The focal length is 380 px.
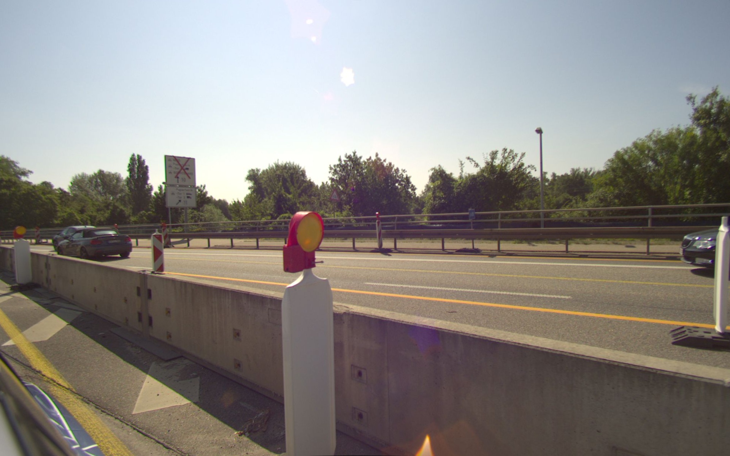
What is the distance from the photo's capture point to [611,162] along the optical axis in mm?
15329

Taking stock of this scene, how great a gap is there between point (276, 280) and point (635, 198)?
13.8 metres

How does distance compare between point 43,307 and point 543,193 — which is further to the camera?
point 543,193

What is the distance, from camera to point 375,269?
11419 millimetres

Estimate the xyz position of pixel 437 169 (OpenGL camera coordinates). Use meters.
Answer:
(3.95, 2.81, -19.25)

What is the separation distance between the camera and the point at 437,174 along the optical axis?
1935 cm

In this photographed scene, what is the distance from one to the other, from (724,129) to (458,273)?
467 inches

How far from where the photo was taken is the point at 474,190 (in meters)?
18.0

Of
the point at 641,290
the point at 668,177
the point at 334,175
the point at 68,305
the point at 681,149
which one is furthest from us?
the point at 334,175

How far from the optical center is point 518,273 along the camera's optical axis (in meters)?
9.28

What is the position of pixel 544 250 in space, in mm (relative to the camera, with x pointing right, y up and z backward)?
(6396, -798, -13122)

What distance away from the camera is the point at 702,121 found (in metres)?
14.3

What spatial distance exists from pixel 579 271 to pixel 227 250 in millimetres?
17575

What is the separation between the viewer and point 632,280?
303 inches

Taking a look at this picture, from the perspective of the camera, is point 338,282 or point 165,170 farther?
point 165,170

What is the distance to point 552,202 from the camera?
1666cm

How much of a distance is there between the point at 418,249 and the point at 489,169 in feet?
14.7

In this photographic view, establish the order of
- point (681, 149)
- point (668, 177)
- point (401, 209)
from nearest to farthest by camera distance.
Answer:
1. point (681, 149)
2. point (668, 177)
3. point (401, 209)

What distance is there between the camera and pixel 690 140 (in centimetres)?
1351

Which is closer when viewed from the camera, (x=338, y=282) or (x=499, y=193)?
(x=338, y=282)

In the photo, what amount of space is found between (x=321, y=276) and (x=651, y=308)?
715cm

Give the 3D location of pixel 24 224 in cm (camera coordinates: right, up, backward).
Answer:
(-4687, 27, -5312)

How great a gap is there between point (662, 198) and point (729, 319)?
41.6 feet
